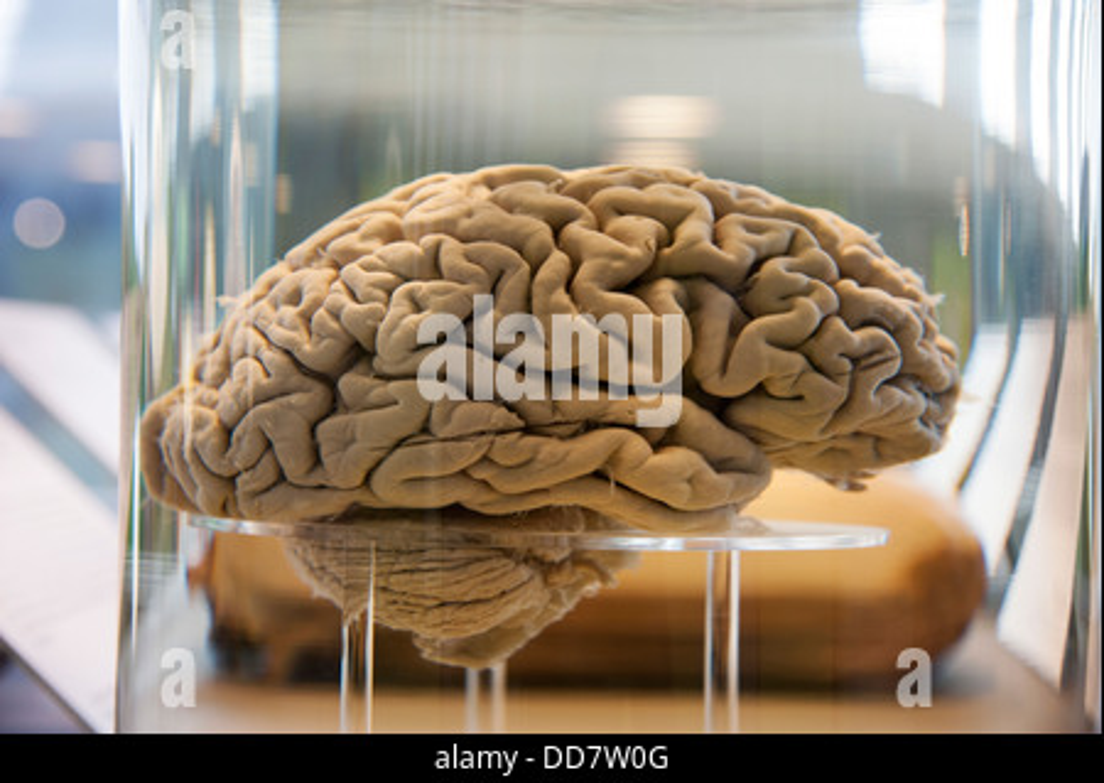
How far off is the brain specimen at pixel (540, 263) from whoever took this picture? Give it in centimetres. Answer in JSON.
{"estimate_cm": 40.2}

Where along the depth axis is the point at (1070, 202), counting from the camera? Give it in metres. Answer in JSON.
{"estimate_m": 0.469}

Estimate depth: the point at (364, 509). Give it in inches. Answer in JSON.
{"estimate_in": 16.4}

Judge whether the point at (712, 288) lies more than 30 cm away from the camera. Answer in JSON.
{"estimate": true}

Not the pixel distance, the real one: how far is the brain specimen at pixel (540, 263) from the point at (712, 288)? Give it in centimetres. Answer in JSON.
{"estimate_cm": 3.5}

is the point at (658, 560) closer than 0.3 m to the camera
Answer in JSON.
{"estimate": false}

